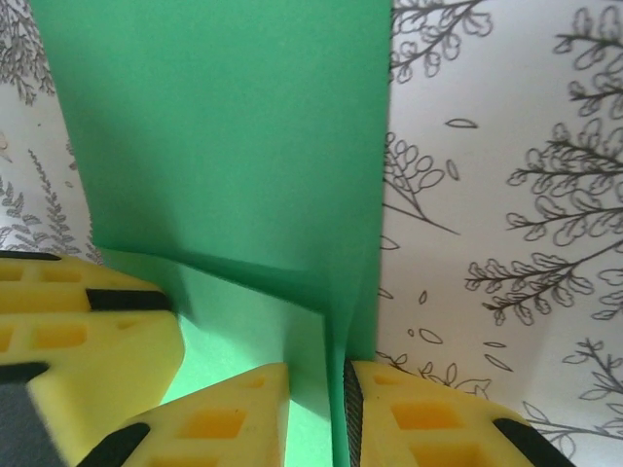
Is the spot at <390, 28> more in the foreground than the paper at <225, 126>? (yes/no)

Yes

Is the spot at <374, 151> more in the foreground than the spot at <113, 89>? (yes/no)

Yes

Is the spot at <606, 50> more in the foreground than the spot at <86, 436>? (yes/no)

Yes

Along the viewing direction, how far away is the spot at <176, 58>? Report lengths in cm. No need to be exact.

The spot at <176, 58> is at a depth of 8 centimetres.

depth from camera for the spot at <349, 58>
Report lengths in cm. No need to be exact.

The spot at <349, 58> is at a depth of 7 centimetres.

What is the distance between the paper at <225, 126> and the spot at <349, 58>, measured point to point? Report lengths in cm. No need to be exact.

Taking depth into account, the paper at <225, 126> and the spot at <349, 58> are 3 centimetres apart.

